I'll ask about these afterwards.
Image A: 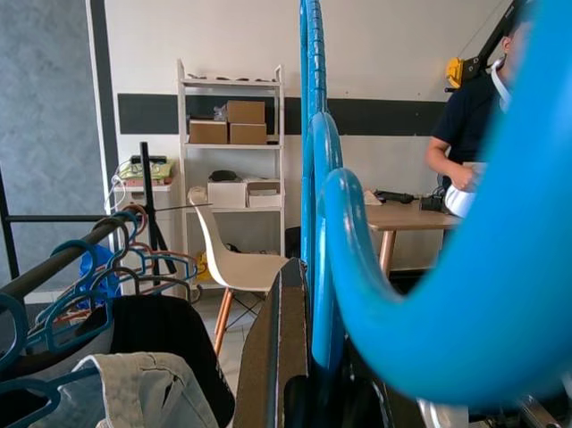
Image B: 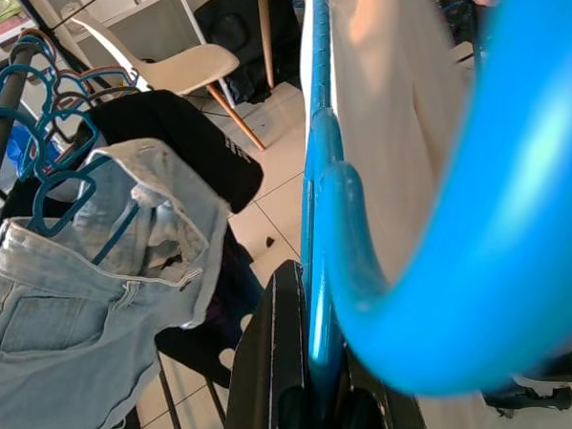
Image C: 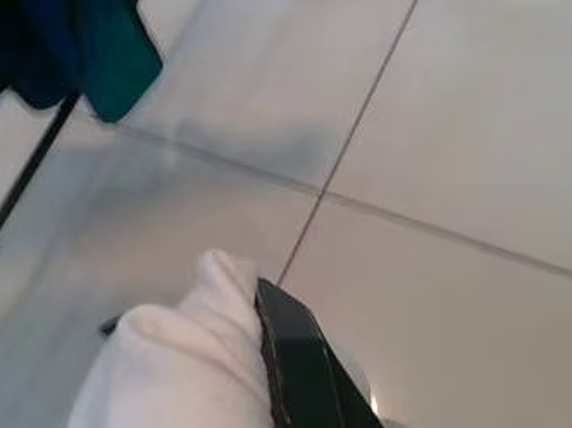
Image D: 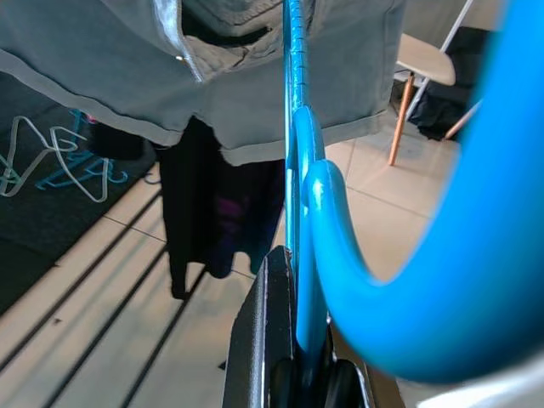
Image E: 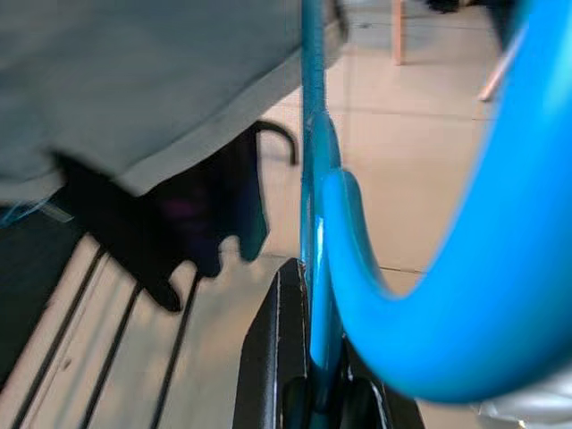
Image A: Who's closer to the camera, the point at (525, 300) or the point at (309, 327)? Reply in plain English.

The point at (525, 300) is nearer the lens.

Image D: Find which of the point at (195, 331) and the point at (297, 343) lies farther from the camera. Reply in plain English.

The point at (195, 331) is the more distant one.

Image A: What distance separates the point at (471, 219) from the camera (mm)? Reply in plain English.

The point at (471, 219) sits about 50 mm away.

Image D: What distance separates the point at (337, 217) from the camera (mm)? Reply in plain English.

60 mm or so.

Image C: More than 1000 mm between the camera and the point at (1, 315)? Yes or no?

no

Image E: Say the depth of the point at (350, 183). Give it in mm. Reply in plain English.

Close to 71 mm.

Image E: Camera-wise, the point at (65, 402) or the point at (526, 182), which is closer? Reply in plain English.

The point at (526, 182) is closer.

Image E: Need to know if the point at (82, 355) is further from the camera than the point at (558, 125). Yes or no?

yes

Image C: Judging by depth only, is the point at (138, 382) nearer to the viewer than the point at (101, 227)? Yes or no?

yes

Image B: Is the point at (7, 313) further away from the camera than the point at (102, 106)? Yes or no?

no

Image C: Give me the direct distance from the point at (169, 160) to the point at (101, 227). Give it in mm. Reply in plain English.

Roughly 118 mm in a straight line.

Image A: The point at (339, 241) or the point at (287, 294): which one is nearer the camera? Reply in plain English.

The point at (339, 241) is closer to the camera.

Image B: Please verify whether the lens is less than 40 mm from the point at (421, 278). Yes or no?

no

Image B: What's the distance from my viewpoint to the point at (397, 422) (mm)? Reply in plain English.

Around 61 mm.

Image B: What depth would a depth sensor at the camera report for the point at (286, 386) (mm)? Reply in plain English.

Roughly 63 mm.

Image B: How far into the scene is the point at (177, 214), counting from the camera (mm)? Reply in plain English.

About 454 mm from the camera.

